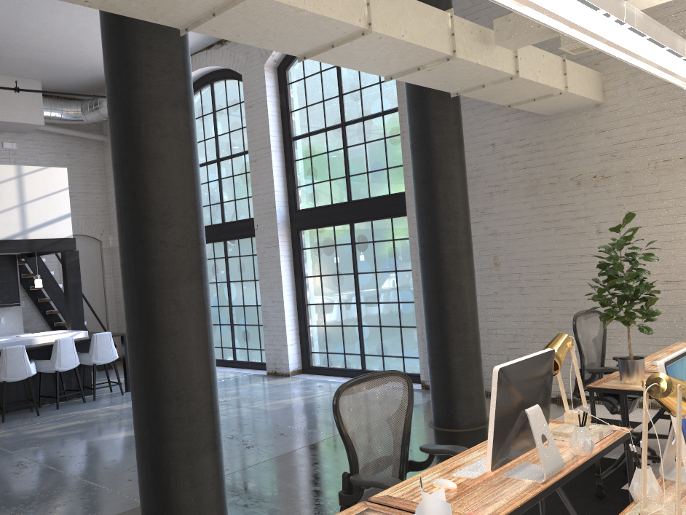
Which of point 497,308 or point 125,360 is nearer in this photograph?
point 497,308

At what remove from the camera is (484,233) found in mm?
7336

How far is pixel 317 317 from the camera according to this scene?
32.0 ft

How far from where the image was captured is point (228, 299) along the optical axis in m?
11.2

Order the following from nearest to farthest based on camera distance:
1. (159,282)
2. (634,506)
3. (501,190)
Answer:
(634,506), (159,282), (501,190)

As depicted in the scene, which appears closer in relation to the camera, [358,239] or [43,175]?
[358,239]

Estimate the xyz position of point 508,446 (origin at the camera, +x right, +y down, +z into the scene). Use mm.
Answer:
(655, 746, 2545)

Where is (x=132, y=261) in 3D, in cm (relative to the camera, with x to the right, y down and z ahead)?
(-125, 3, 385)

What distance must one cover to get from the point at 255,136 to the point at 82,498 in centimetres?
631

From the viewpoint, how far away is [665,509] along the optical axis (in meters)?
1.95

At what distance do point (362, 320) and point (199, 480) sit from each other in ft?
17.8

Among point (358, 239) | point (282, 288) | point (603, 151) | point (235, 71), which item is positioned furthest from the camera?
point (235, 71)

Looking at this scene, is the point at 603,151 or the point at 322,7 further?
the point at 603,151

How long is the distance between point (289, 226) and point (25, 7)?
465 cm

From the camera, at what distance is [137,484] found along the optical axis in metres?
5.26

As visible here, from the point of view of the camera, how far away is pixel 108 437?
273 inches

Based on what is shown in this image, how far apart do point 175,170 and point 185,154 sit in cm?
12

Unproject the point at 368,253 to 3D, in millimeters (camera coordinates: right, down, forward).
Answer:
(351, -51, 8993)

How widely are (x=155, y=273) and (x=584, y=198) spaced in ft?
14.8

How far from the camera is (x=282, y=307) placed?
32.2 feet

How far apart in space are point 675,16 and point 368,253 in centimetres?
463

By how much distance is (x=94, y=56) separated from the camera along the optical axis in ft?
35.5

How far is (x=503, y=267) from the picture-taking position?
719cm
